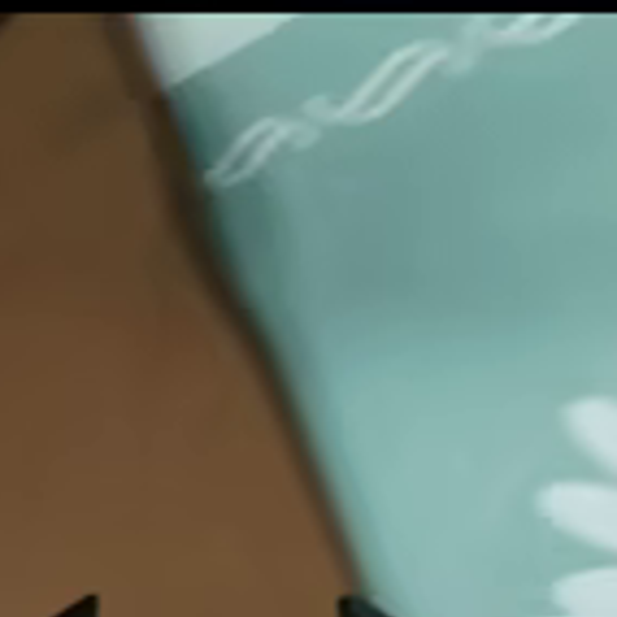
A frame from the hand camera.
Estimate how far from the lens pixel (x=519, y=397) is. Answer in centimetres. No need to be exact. Pixel (x=519, y=397) sits about 22 centimetres away.
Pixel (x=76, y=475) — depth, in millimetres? 284 millimetres from the camera.
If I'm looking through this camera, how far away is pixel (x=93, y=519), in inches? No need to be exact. About 11 inches from the camera.
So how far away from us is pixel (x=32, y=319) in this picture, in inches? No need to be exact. Its depth is about 11 inches.
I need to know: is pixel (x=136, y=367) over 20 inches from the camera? no
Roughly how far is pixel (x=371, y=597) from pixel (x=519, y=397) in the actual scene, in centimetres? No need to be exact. Just about 7 centimetres.
